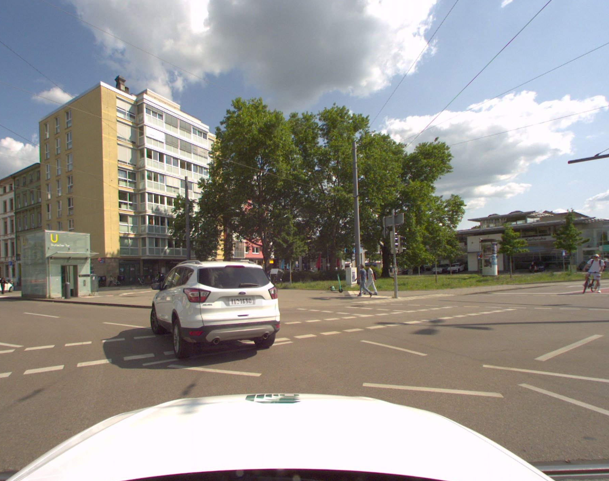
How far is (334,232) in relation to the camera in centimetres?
4056

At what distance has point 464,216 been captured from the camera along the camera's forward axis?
41061 mm

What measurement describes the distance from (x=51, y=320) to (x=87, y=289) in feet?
41.0

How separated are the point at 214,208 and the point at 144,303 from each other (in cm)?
2190

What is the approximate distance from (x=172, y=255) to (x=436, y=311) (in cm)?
3680

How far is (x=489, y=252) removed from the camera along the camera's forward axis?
124ft

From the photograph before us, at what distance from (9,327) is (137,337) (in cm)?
499

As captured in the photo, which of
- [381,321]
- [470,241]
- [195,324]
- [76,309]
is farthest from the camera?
[470,241]

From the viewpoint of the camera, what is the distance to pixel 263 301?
17.2ft

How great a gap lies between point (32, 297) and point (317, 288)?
18.4 m

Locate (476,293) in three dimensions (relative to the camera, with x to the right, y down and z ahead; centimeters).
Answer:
(921, 292, 1888)

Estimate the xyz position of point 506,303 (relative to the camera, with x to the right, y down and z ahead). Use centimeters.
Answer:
(767, 247, 1354)

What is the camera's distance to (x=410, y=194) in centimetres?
3885

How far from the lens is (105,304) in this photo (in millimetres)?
15057

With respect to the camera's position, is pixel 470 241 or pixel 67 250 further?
pixel 470 241

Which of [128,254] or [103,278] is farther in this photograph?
[128,254]

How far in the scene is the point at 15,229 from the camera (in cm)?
4573

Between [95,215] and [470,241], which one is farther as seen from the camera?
[470,241]

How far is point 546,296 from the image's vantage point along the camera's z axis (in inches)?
635

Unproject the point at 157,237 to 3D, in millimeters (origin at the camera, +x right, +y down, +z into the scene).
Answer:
(-19194, -349, 40836)

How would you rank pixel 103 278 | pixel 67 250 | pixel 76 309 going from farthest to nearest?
pixel 103 278
pixel 67 250
pixel 76 309

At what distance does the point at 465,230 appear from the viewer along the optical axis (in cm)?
6136

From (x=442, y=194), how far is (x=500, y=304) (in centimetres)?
3197
